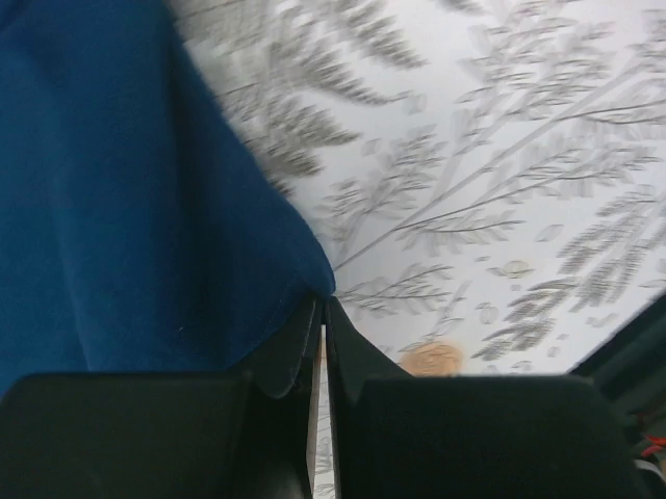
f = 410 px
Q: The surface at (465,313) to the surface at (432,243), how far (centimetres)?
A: Straight line: 3.7 centimetres.
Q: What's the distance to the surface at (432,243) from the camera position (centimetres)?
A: Roughly 14.1 centimetres.
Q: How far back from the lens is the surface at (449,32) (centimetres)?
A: Its depth is about 10.6 centimetres.
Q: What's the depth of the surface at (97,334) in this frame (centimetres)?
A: The surface at (97,334) sits about 14.5 centimetres away.
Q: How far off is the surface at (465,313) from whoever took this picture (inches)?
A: Depth: 6.3 inches.
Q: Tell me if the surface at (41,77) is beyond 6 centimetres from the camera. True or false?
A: true
